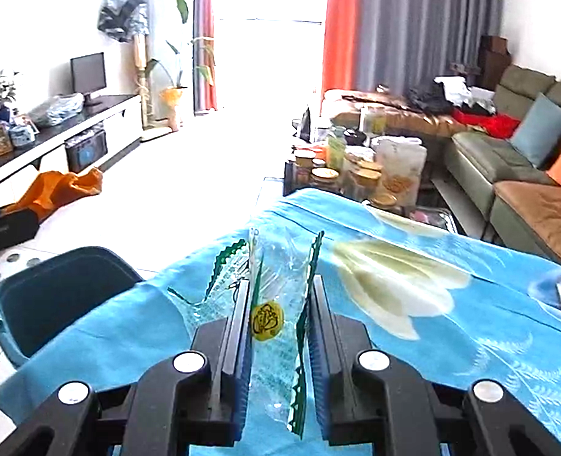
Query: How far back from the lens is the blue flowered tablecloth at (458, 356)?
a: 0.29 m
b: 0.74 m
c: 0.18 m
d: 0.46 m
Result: a
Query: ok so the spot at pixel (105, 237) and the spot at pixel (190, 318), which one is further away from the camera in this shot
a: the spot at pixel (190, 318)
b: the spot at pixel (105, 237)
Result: b
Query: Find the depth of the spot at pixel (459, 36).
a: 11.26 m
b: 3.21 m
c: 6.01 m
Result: b
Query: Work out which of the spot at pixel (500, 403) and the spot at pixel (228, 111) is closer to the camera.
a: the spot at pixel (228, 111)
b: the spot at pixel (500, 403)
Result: b
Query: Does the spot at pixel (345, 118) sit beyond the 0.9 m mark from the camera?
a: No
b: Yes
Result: b
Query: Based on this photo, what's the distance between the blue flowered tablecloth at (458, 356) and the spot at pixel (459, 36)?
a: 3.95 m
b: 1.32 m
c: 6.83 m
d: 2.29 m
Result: a
